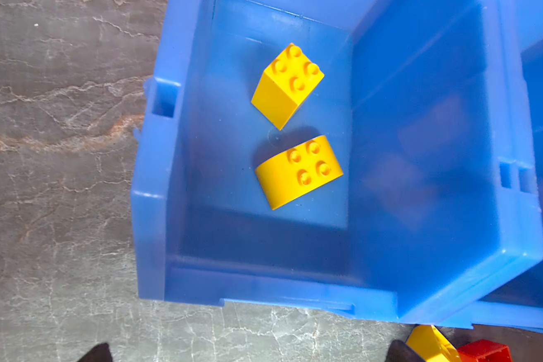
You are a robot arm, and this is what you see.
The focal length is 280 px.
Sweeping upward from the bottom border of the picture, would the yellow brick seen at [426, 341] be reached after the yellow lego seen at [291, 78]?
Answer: No
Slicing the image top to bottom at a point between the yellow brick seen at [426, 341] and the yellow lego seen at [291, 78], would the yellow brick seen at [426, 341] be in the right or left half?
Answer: Right
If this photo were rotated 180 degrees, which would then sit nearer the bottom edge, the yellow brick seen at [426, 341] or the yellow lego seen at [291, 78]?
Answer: The yellow lego
